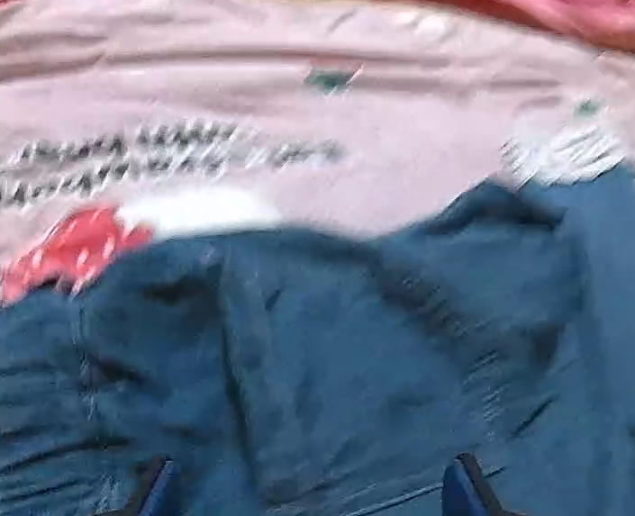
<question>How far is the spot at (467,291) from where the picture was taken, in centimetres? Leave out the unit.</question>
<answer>24.8</answer>
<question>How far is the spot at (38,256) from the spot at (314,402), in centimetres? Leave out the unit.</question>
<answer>16.2</answer>
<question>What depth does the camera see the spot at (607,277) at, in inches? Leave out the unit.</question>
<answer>11.3</answer>
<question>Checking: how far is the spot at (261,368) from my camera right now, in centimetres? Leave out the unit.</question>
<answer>17.8</answer>
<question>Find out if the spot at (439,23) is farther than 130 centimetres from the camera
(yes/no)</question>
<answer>No.</answer>
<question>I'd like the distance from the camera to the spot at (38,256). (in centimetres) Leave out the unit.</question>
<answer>25.3</answer>
